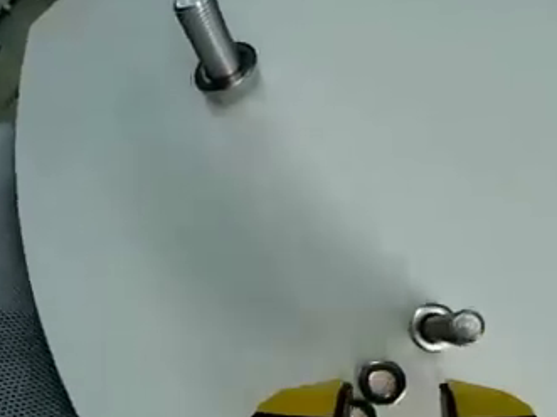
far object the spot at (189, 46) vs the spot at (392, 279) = The spot at (189, 46)
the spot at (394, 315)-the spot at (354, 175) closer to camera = The spot at (394, 315)
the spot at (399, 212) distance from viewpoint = 15 centimetres
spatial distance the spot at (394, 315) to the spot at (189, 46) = 20 centimetres
